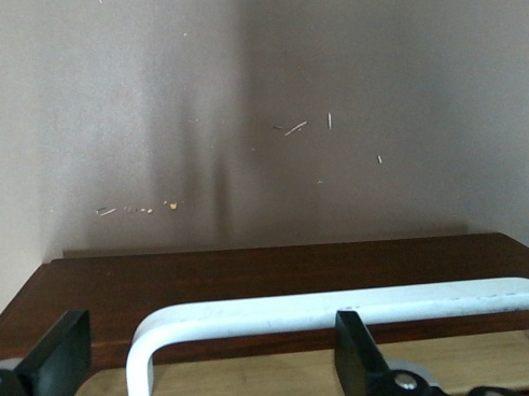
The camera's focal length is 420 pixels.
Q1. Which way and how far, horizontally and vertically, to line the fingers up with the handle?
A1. 1.8 centimeters right / 0.8 centimeters up

